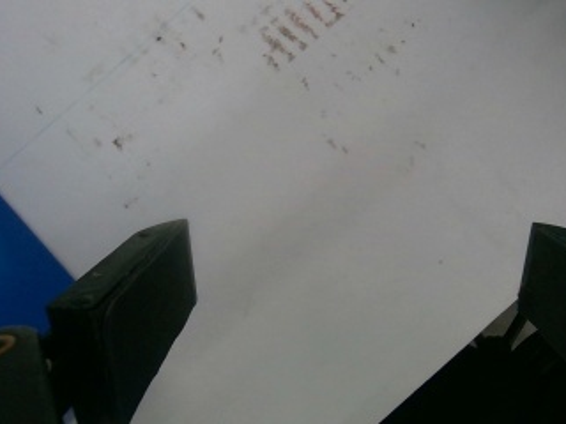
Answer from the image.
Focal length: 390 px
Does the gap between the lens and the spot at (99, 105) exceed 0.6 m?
No.
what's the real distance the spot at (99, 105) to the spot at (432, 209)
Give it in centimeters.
The spot at (99, 105) and the spot at (432, 209) sit about 23.5 cm from each other.
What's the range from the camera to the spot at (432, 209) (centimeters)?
The distance between the lens and the spot at (432, 209) is 25.1 cm.
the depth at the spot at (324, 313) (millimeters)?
From the viewpoint of this photo, the spot at (324, 313) is 256 mm away.
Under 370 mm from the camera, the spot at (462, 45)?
Yes.
